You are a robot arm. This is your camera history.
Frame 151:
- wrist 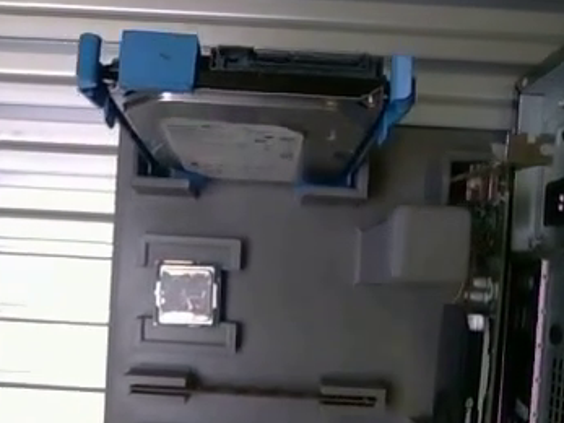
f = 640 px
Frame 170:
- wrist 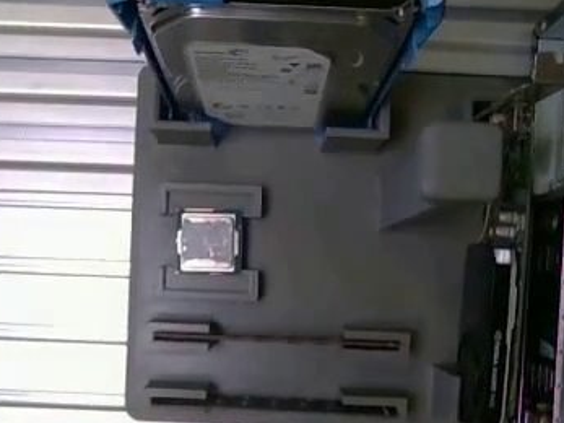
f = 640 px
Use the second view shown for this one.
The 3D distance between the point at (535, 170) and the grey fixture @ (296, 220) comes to 14.4 centimetres.
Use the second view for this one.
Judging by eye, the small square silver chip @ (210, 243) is 35.7 centimetres from the camera.
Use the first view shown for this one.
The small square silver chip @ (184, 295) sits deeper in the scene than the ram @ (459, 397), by 5.7 centimetres.
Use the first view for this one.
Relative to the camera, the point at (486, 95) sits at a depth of 39.2 centimetres.
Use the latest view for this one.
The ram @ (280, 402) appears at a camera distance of 35.5 centimetres.
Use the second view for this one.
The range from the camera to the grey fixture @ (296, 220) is 37.1 centimetres.
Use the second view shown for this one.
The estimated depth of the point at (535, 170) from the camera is 38.5 centimetres.
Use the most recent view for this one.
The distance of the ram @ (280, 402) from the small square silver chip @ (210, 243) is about 9.8 centimetres.
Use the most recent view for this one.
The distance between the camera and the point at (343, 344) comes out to 35.6 centimetres.
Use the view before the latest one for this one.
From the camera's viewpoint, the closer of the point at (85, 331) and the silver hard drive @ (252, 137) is the silver hard drive @ (252, 137).
